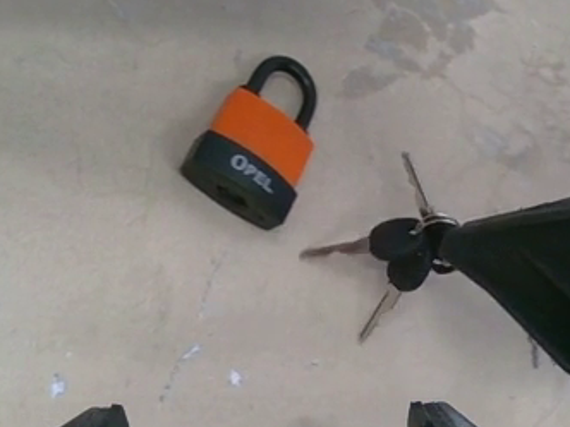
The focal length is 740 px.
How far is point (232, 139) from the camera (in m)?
0.288
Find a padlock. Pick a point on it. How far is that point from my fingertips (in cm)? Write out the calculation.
Where the fingertips would meet: at (270, 420), depth ≈ 14.8 cm
Padlock: at (246, 160), depth ≈ 28.8 cm
Forward = object depth - fingertip depth = 28.8 - 14.8 = 14.0 cm
Right of the fingertips ≈ -1.7 cm
Down from the fingertips ≈ -7.7 cm
Distance = √(forward² + right² + down²) = √(14.0² + (-1.7)² + (-7.7)²) = 16.1 cm
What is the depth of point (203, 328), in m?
0.300
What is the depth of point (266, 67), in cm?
31.3
